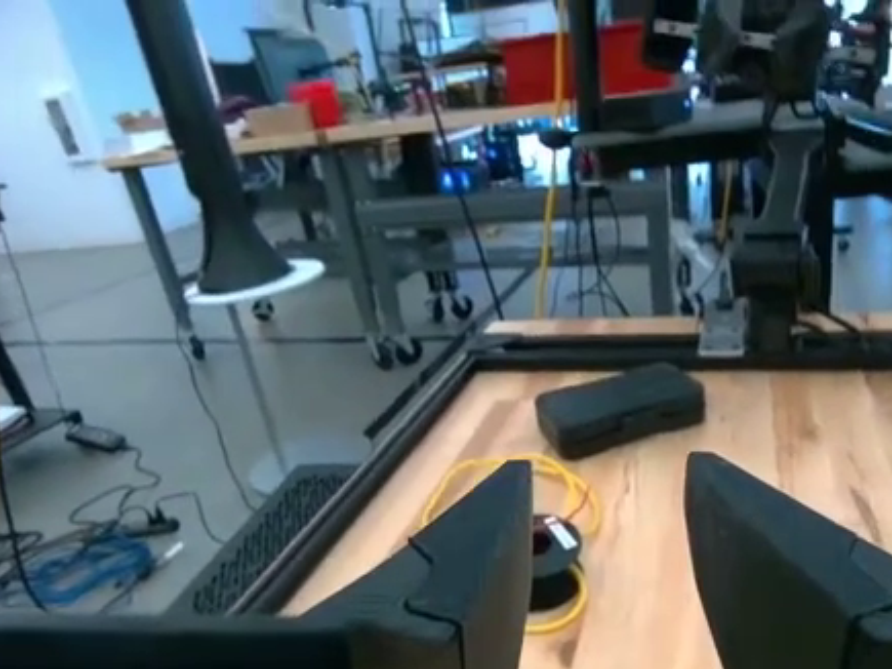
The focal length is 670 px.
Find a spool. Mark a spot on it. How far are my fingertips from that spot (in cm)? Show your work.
Where the fingertips would meet: at (606, 492), depth ≈ 11.0 cm
Spool: at (554, 536), depth ≈ 48.2 cm
Forward = object depth - fingertip depth = 48.2 - 11.0 = 37.2 cm
Right of the fingertips ≈ -0.3 cm
Down from the fingertips ≈ 9.7 cm
Distance = √(forward² + right² + down²) = √(37.2² + (-0.3)² + 9.7²) = 38.4 cm
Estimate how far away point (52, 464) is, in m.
2.373
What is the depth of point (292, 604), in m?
0.500
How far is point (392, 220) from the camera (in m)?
2.583
